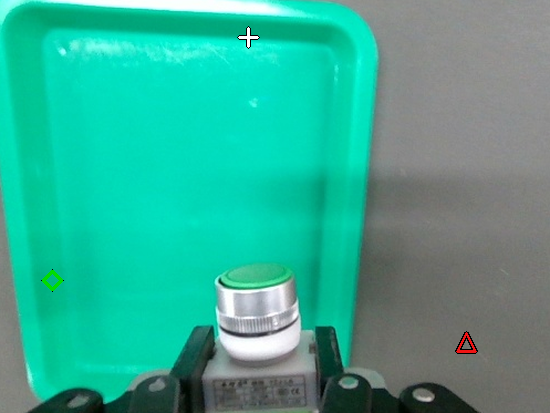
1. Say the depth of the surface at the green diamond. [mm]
around 349 millimetres
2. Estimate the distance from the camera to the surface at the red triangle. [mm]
around 387 millimetres
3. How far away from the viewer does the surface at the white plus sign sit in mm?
around 313 millimetres
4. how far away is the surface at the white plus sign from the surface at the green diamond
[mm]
around 245 millimetres
